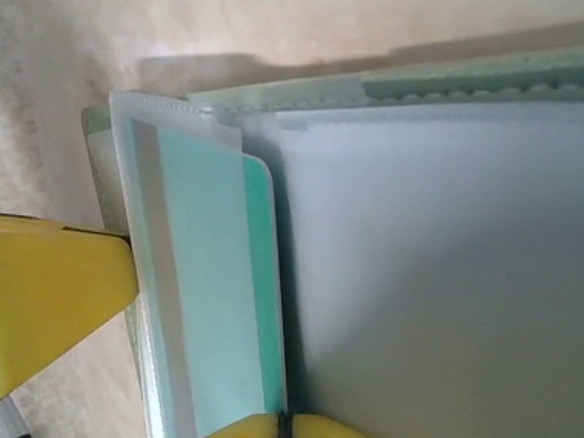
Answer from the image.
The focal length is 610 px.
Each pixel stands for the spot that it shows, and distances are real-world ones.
* **pixel (527, 415) to pixel (395, 291) dist:** 2.1 centimeters.
* **distance from pixel (432, 311) to pixel (56, 388):** 27.1 centimeters.
* **pixel (99, 180) depth estimate:** 15.9 centimeters.
